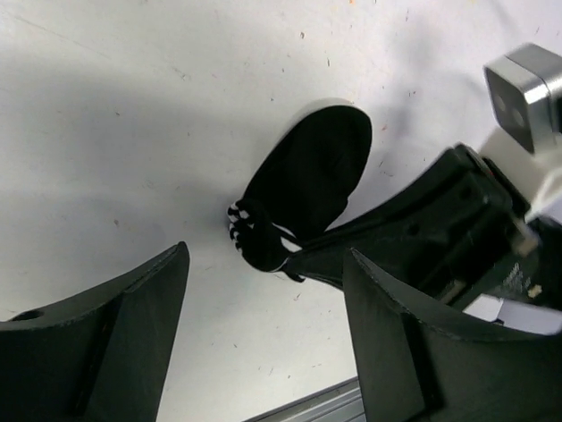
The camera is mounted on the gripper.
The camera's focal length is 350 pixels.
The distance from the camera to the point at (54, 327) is 6.3 cm.
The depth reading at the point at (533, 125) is 16.0 cm.
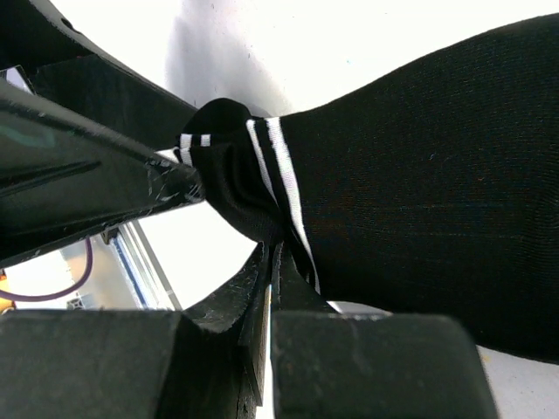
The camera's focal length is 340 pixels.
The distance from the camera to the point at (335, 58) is 11.4 cm.
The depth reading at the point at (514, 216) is 8.2 cm.
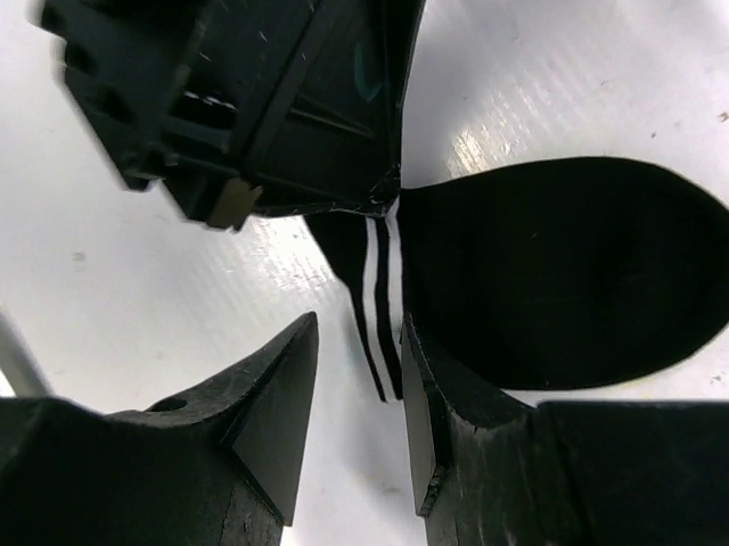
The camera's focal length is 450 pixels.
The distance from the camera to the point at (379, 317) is 17.2 cm.
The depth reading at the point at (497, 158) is 16.3 cm.
